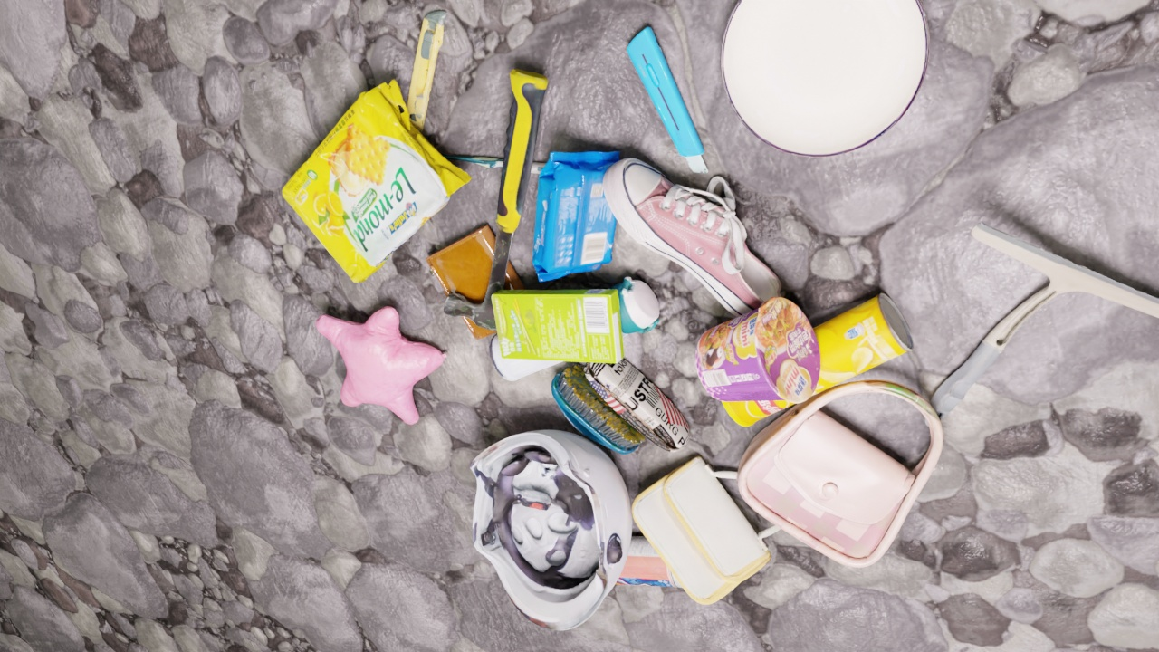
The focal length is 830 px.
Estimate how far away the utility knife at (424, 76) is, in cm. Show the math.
Edge pixels: (439, 9), (415, 125)
Real span across the view ~ 14.0 cm
Span in pixels = sqrt((439 - 415)**2 + (125 - 9)**2) = 118 px
Distance = focal length * real span / span in pixels = 830 * 14.0 / 118 = 98.5 cm
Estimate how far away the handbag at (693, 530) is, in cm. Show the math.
Edge pixels: (669, 473), (739, 585)
Real span across the view ~ 16.9 cm
Span in pixels = sqrt((739 - 669)**2 + (585 - 473)**2) = 132 px
Distance = focal length * real span / span in pixels = 830 * 16.9 / 132 = 106.3 cm
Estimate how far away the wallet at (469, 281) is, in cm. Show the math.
Edge pixels: (444, 247), (493, 332)
Real span across the view ~ 12.7 cm
Span in pixels = sqrt((493 - 444)**2 + (332 - 247)**2) = 98 px
Distance = focal length * real span / span in pixels = 830 * 12.7 / 98 = 107.6 cm
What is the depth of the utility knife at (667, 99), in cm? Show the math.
Edge pixels: (636, 34), (699, 173)
Real span across the view ~ 16.4 cm
Span in pixels = sqrt((699 - 636)**2 + (173 - 34)**2) = 153 px
Distance = focal length * real span / span in pixels = 830 * 16.4 / 153 = 89.0 cm
